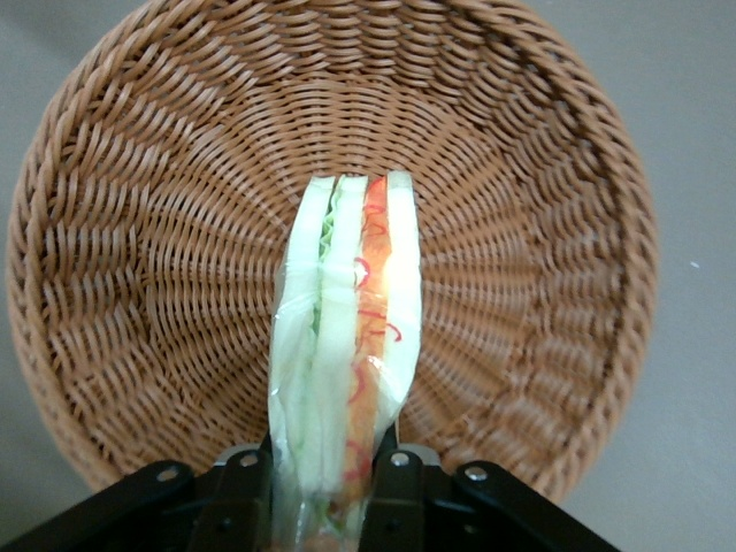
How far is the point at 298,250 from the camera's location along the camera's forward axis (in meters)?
0.150

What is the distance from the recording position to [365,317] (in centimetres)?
13.9

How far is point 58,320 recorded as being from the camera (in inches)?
8.07

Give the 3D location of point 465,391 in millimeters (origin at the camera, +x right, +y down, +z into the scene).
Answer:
(52, 61, 248)

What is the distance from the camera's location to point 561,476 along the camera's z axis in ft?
0.689

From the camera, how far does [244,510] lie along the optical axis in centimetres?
9.1

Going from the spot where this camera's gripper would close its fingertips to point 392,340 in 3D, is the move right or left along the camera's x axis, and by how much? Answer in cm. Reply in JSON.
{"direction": "right", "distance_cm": 1.9}

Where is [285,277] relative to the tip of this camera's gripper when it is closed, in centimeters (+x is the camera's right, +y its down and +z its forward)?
(-1.6, -5.4, -1.8)

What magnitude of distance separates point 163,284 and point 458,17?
0.646 feet

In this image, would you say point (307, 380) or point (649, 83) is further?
point (649, 83)

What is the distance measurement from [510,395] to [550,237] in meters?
0.089

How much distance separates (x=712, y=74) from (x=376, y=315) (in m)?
0.267

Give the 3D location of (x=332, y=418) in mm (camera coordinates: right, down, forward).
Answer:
(-11, 40, 130)

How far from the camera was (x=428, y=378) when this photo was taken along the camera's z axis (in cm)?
24.8

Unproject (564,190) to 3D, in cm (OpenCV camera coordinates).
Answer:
(9.7, -4.6, 22.4)

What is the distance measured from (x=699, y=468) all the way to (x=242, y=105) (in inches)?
13.61

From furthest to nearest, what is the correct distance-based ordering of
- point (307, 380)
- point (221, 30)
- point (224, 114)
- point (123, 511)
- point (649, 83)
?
1. point (649, 83)
2. point (224, 114)
3. point (221, 30)
4. point (307, 380)
5. point (123, 511)

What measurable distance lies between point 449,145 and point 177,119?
14.0cm

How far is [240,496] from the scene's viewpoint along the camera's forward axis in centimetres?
10.0

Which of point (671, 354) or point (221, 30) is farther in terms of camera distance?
point (671, 354)

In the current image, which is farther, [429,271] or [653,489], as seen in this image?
[653,489]

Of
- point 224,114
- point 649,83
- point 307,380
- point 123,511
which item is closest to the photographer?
point 123,511

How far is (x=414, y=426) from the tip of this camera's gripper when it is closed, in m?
0.097

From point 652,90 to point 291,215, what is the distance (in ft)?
0.728

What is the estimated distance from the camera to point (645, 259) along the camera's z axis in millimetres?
205

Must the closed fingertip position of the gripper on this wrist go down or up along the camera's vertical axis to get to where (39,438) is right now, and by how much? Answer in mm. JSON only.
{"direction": "down", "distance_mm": 37}

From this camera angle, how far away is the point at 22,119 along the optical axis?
9.49 inches
